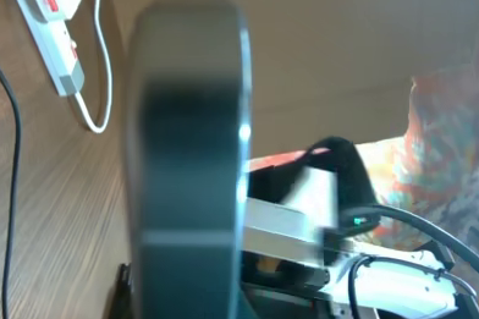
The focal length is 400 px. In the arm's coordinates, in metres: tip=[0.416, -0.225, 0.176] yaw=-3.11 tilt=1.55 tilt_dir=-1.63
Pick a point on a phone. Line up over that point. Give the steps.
Phone: at (187, 149)
Spot straight below the gripper: left of the picture
Offset right in the picture ≈ -0.052 m (as if seen from straight overhead; perspective puts the point's pixel right of the landing spot)
Offset up in the picture ≈ -0.022 m
Picture right, in the arm's axes = (cos(yaw), sin(yaw)) = (cos(-3.11), sin(-3.11)) = (-1.000, -0.032)
Picture up, in the arm's axes = (-sin(yaw), cos(yaw)) = (0.032, -1.000)
Move = offset right × picture right + offset up × picture up = -0.052 × (-1.000, -0.032) + (-0.022) × (0.032, -1.000) = (0.051, 0.024) m
Target = tip + move = (0.416, -0.225) + (0.051, 0.024) = (0.467, -0.201) m
Distance to move = √(0.051² + 0.024²) = 0.056 m
Already lined up (within 0.02 m)? 0.056 ≥ 0.02, so no
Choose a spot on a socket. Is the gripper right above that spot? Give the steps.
Socket: at (60, 53)
Spot straight below the gripper: left of the picture
Offset right in the picture ≈ 0.034 m
Offset up in the picture ≈ 0.383 m
Picture right, in the arm's axes = (cos(yaw), sin(yaw)) = (cos(-3.11), sin(-3.11)) = (-1.000, -0.032)
Picture up, in the arm's axes = (-sin(yaw), cos(yaw)) = (0.032, -1.000)
Move = offset right × picture right + offset up × picture up = 0.034 × (-1.000, -0.032) + 0.383 × (0.032, -1.000) = (-0.022, -0.384) m
Target = tip + move = (0.416, -0.225) + (-0.022, -0.384) = (0.394, -0.609) m
Distance to move = √((-0.022)² + (-0.384)²) = 0.385 m
Lined up (within 0.02 m)? 0.385 ≥ 0.02, so no
